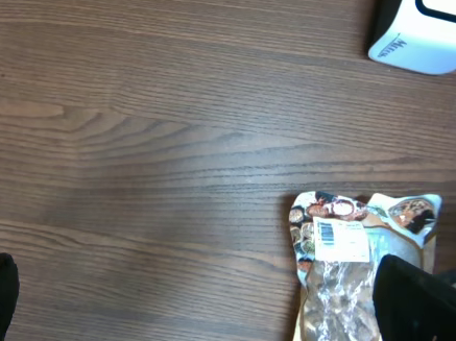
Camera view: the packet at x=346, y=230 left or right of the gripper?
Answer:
right
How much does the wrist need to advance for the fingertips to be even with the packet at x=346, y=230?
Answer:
19.8cm
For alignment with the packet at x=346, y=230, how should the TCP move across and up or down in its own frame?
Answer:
right by 15.4cm; down by 14.4cm
